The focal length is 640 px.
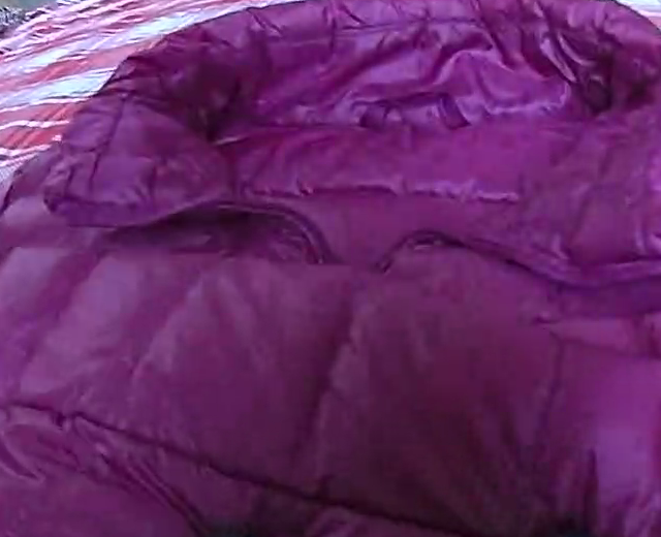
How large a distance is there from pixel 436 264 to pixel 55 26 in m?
1.032

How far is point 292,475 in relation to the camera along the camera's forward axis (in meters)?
0.111

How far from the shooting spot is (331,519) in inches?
4.13

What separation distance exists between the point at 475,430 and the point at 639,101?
15.2 centimetres

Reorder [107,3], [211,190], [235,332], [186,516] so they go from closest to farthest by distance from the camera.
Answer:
[186,516] < [235,332] < [211,190] < [107,3]

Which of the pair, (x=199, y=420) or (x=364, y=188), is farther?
(x=364, y=188)

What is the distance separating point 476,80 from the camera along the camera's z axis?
0.878 ft

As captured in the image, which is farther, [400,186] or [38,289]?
[400,186]

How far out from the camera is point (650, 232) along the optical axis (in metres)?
0.152

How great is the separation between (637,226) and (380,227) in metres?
0.080

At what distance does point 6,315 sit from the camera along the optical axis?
174 mm

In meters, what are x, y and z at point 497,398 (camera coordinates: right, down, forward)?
(0.032, 0.024, 0.116)

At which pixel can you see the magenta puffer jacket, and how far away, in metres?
[439, 409], 0.115 metres

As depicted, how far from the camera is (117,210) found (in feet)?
0.679

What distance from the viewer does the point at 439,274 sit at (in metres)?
0.174

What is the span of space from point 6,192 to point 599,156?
0.236 meters

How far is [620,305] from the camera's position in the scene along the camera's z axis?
0.151m

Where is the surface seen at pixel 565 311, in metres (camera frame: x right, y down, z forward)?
(0.059, 0.010, 0.153)
